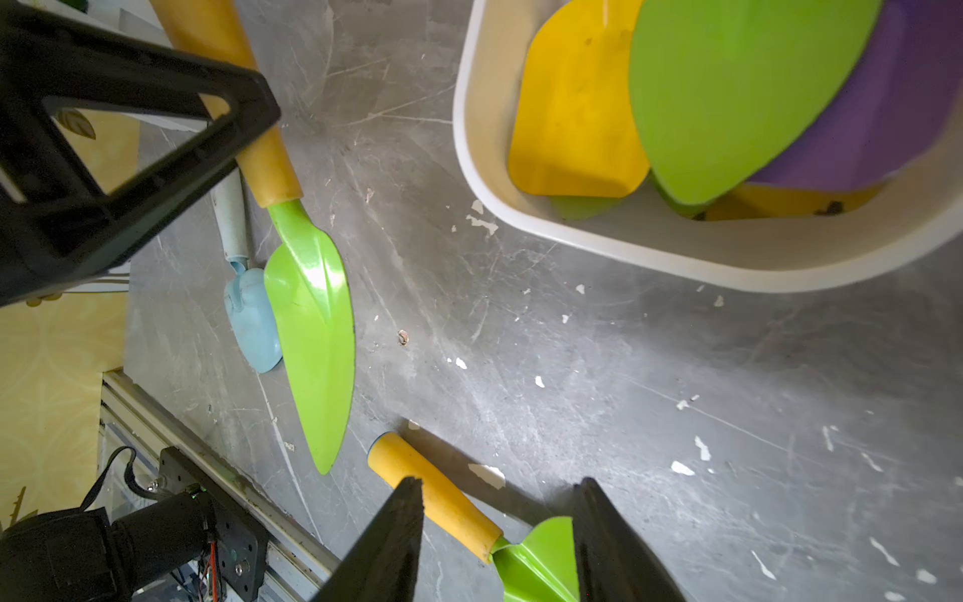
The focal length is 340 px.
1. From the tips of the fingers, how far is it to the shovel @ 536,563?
114mm
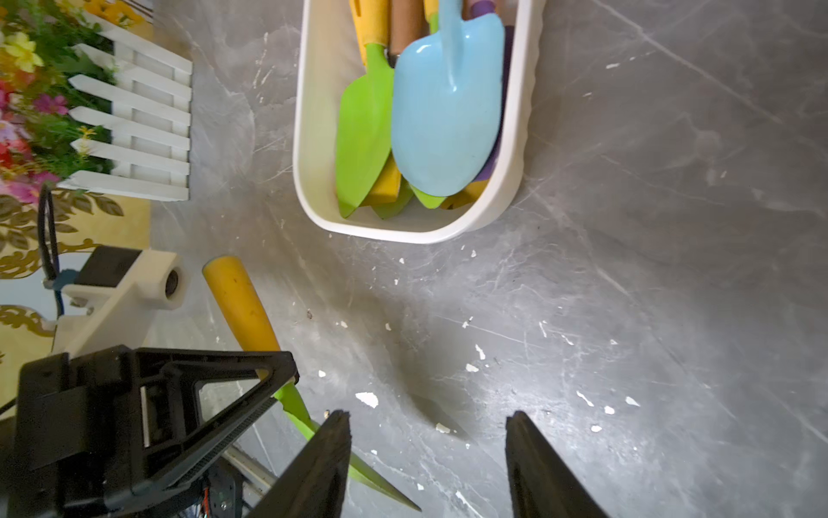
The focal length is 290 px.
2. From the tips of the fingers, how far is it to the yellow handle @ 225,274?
181mm
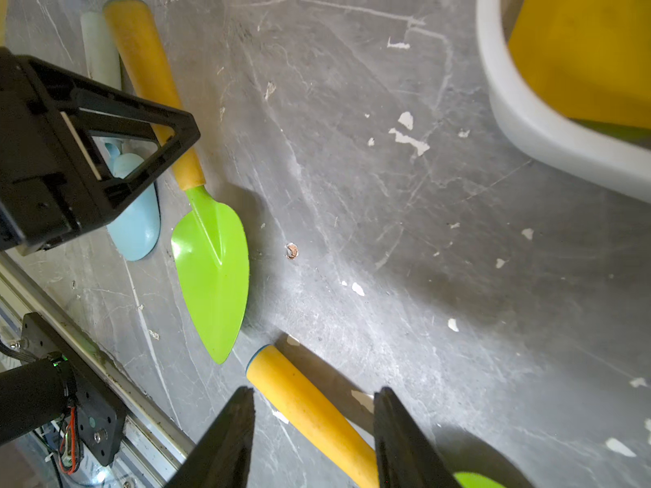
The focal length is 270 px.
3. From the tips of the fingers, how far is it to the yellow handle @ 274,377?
84mm
